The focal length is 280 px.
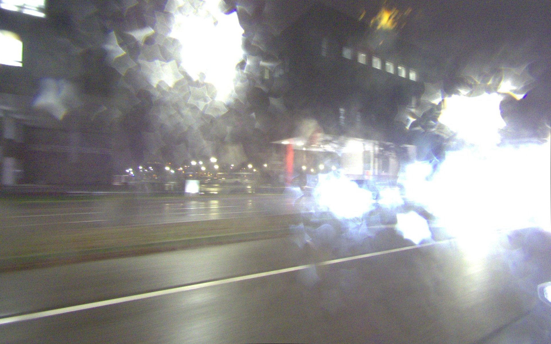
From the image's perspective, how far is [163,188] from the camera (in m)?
26.4

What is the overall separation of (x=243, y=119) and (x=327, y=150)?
10.4m

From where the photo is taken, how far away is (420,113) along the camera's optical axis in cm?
4894

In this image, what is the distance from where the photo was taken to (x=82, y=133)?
3803 centimetres

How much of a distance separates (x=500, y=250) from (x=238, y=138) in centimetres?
2089

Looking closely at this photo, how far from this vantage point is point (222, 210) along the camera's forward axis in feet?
37.3

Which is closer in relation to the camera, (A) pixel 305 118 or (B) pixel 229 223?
(B) pixel 229 223

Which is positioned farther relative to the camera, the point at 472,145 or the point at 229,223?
the point at 472,145

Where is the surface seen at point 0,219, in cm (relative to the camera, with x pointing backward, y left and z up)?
(-889, 873, -137)

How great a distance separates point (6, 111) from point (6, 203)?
1932cm

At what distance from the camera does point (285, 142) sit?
158ft

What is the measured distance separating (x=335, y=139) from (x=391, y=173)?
26314 mm

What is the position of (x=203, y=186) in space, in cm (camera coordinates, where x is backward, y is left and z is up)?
(-2840, 750, -122)

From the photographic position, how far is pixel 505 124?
63.3ft

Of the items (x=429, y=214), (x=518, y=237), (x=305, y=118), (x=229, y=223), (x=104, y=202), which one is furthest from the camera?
(x=305, y=118)

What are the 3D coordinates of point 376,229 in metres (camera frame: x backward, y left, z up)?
(-7.75, -2.72, -1.46)

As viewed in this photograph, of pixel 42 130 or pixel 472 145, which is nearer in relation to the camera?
pixel 472 145

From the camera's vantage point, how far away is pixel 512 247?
1902 cm

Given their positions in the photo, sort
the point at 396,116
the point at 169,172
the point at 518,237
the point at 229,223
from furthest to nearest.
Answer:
1. the point at 396,116
2. the point at 169,172
3. the point at 518,237
4. the point at 229,223

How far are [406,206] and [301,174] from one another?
23462mm

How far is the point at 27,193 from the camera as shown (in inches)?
731

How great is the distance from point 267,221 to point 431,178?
2027 inches

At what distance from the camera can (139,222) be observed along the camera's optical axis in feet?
26.8
